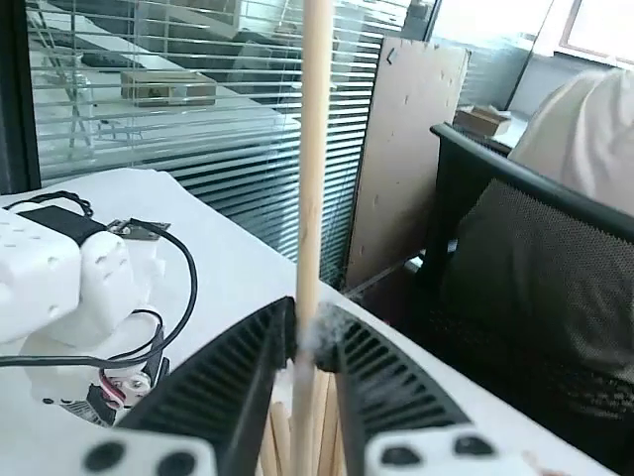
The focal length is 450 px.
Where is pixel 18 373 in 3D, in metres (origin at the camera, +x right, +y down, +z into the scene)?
(-0.265, 0.129, 0.408)

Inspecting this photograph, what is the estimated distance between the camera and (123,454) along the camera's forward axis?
7.3 centimetres

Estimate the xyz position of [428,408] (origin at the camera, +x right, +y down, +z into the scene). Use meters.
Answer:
(0.023, 0.035, 0.088)

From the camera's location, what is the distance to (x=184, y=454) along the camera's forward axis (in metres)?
0.074

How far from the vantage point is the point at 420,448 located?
0.078m

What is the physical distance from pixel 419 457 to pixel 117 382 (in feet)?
0.782

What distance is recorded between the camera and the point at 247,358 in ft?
0.339

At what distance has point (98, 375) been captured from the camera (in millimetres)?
263

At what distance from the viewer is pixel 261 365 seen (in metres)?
0.102

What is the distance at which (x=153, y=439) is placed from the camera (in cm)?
7.6

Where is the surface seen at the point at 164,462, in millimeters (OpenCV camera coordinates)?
(-23, 37, 72)

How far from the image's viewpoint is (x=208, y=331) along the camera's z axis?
485 millimetres

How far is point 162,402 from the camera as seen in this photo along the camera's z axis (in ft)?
0.292
